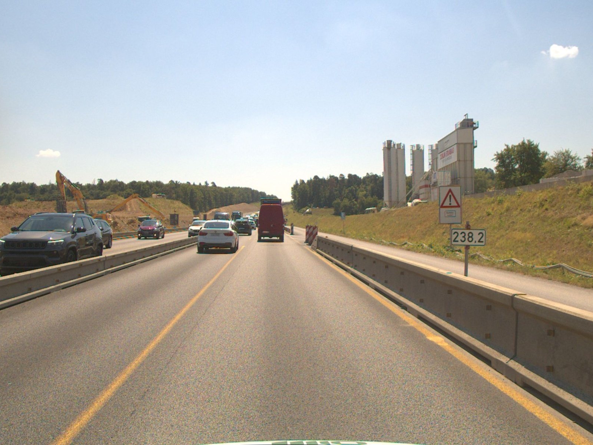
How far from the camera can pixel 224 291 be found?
42.0 feet

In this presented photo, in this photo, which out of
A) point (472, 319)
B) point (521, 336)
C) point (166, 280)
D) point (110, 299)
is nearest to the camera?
point (521, 336)

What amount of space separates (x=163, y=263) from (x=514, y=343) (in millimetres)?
16088

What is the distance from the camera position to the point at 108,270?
1656 centimetres

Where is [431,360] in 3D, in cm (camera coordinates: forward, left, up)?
(667, -150, -145)

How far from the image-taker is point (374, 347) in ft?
24.2

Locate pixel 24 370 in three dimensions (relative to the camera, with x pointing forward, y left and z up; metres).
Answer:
(6.08, 2.78, -1.44)

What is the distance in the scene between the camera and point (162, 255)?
81.8 feet

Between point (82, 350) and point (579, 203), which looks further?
point (579, 203)

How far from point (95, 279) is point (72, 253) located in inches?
52.5

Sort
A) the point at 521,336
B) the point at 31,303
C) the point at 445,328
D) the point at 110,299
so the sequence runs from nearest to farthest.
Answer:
the point at 521,336 < the point at 445,328 < the point at 31,303 < the point at 110,299

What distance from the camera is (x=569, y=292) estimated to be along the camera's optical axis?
44.5 feet

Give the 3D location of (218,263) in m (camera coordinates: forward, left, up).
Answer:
(21.45, 2.80, -1.40)

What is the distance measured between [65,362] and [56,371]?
482 mm

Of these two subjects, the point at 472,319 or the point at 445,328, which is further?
the point at 445,328

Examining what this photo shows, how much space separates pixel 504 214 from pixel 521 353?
106 feet

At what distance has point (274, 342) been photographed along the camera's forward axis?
7562mm

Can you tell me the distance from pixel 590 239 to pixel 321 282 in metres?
14.5

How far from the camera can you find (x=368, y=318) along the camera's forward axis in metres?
9.50

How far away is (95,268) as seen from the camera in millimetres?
15544

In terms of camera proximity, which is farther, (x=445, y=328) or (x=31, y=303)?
(x=31, y=303)

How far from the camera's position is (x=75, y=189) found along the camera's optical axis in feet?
258

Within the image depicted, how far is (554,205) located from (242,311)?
27029mm
